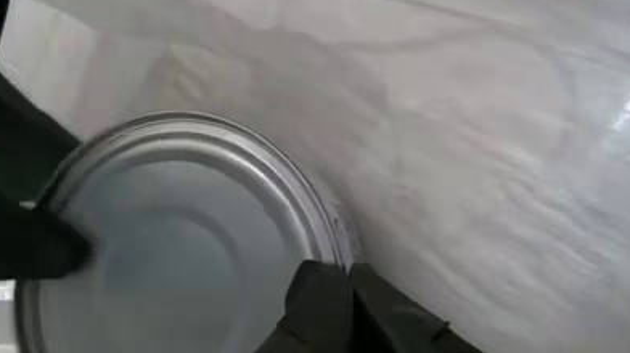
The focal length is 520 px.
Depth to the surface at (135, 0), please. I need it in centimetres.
20 cm.

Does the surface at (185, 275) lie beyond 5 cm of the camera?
Yes.

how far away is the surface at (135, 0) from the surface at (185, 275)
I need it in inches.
5 in.

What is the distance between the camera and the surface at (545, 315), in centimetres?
11 cm.

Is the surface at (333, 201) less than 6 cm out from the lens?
No.

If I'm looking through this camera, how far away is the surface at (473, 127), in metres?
0.12 m.

